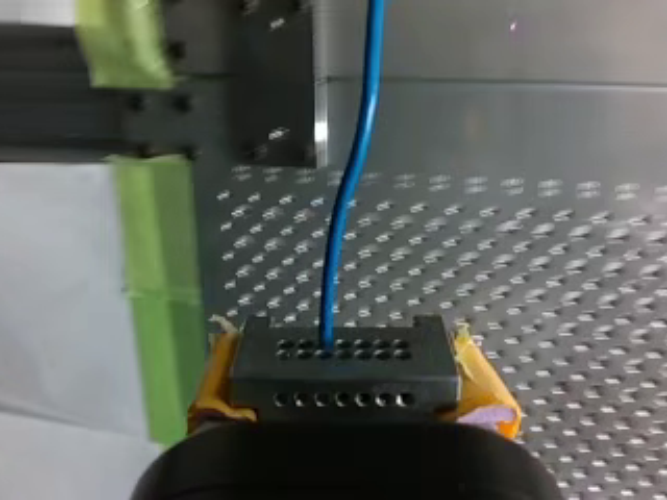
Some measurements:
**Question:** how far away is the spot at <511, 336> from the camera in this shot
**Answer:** 15.1 inches

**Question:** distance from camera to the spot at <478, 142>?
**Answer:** 13.8 inches

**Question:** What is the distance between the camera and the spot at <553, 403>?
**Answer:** 15.4 inches

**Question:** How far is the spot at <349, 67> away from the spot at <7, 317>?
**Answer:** 12.1 inches

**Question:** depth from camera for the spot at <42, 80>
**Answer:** 15.6 inches

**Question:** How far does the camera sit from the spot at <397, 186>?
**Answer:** 14.5 inches

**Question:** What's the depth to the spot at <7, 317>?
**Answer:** 18.0 inches

